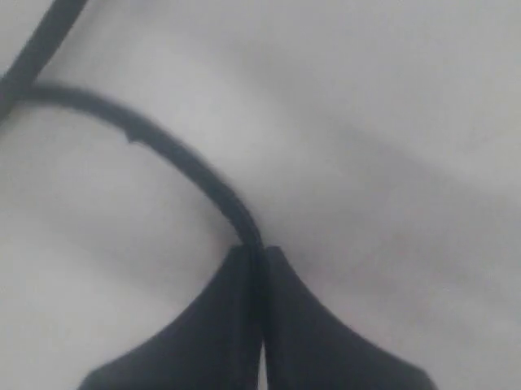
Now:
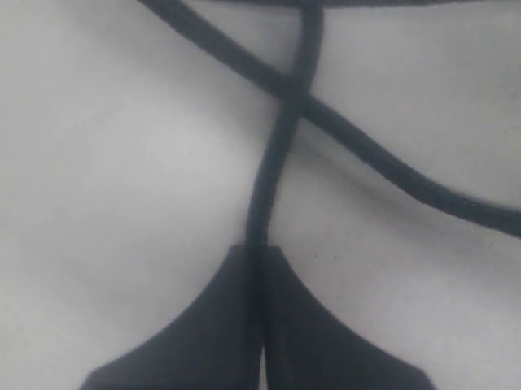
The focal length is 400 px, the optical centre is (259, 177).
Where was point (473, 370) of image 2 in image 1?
out of view
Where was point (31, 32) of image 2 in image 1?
out of view
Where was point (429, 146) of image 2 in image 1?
hidden
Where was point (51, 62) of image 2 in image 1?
out of view
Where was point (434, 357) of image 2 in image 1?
out of view
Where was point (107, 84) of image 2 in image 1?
out of view
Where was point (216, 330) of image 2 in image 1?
on the gripper
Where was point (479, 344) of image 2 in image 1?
out of view
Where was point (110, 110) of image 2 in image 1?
out of view
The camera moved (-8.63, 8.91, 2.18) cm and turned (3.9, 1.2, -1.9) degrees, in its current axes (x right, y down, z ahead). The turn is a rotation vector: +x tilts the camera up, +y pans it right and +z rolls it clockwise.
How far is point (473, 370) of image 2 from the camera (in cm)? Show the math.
In image 1: out of view, so can't triangulate
Depth by eye ≈ 12.2 cm
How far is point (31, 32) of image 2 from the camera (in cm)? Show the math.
In image 1: out of view, so can't triangulate
Depth by eye ≈ 12.6 cm
